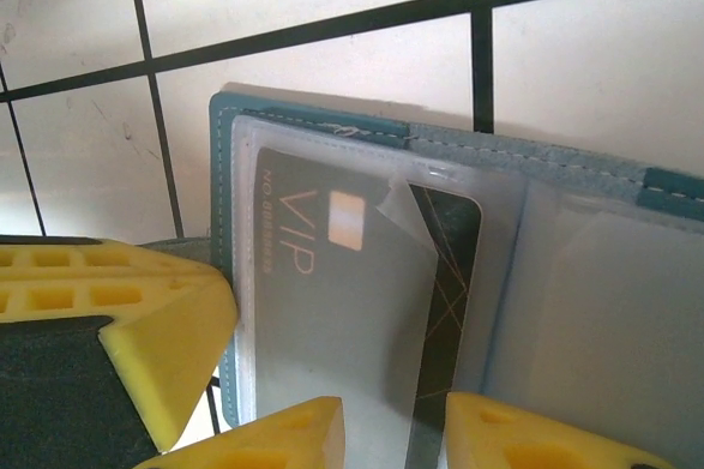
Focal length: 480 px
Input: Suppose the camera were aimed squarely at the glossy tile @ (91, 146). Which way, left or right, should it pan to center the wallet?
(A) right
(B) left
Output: A
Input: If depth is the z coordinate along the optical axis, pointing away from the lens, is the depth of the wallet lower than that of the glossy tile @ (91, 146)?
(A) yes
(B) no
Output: A
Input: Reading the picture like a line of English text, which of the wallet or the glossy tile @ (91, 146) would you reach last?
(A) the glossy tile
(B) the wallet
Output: B
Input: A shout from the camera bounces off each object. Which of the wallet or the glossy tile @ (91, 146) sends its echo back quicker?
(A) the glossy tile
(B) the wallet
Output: B
